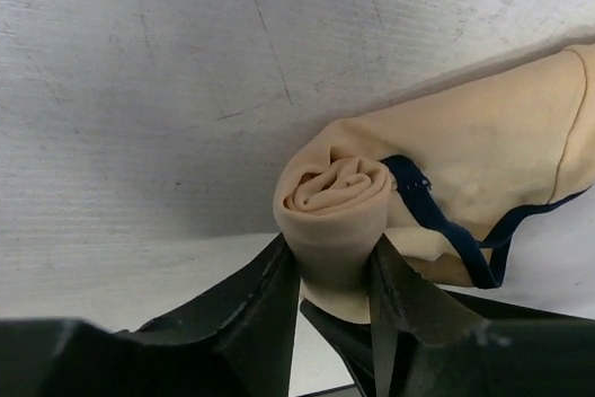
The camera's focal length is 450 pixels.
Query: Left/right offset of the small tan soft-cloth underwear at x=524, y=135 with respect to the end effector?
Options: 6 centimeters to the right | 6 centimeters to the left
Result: 6 centimeters to the right
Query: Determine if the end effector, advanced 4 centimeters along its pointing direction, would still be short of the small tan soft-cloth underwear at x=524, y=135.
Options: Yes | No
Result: No
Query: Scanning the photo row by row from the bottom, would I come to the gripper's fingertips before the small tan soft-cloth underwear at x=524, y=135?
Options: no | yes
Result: yes
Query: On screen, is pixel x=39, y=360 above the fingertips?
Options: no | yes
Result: no
